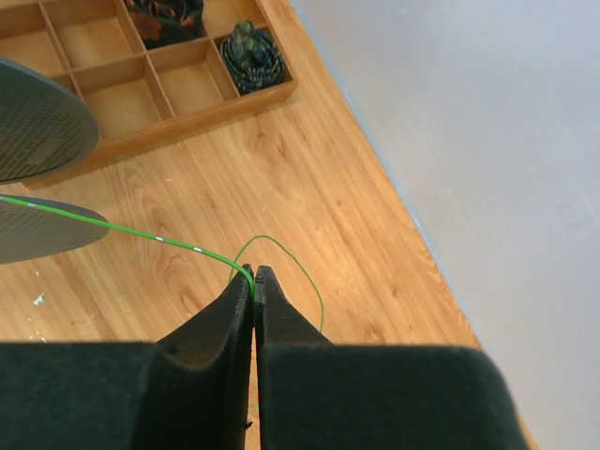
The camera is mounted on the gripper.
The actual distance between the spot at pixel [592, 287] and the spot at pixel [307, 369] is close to 53.4 cm.
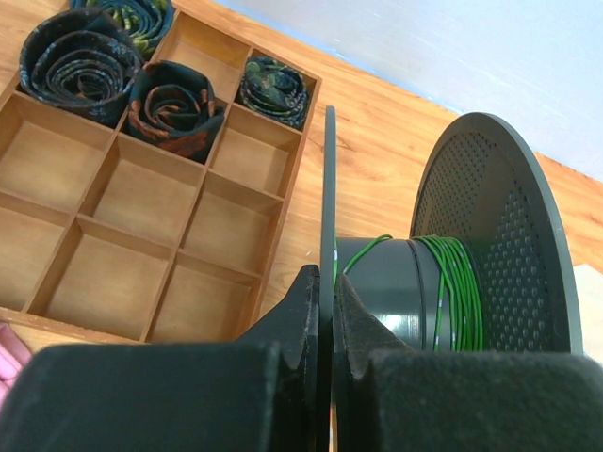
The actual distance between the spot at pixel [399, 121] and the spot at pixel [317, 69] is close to 13.7 cm.
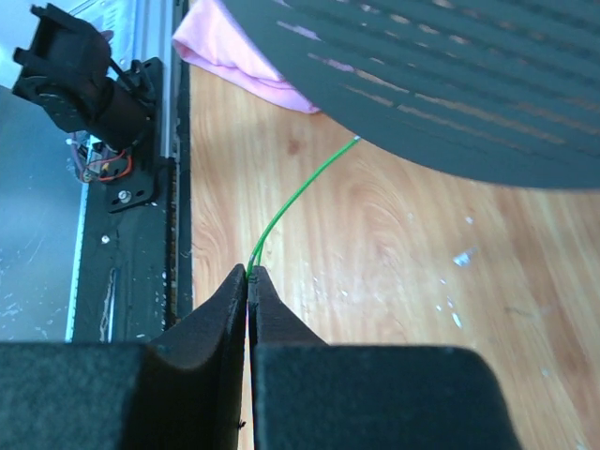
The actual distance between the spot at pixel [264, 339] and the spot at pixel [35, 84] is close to 36.8 cm.
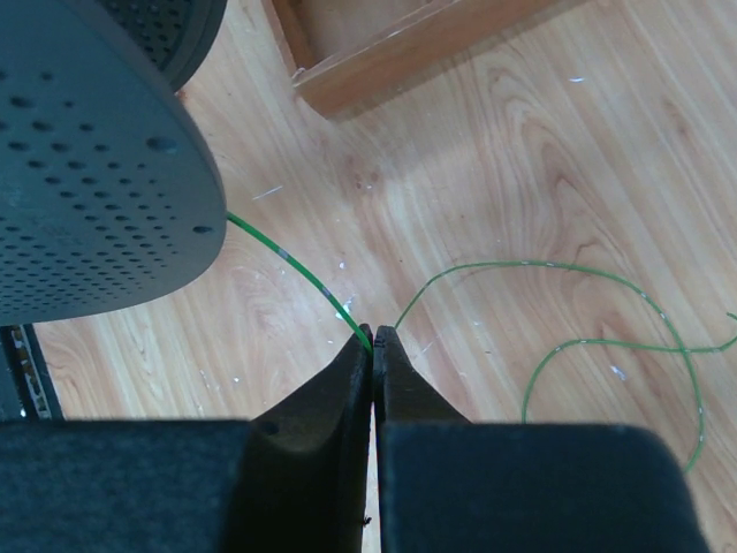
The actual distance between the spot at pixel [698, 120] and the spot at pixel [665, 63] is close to 3.7 cm.
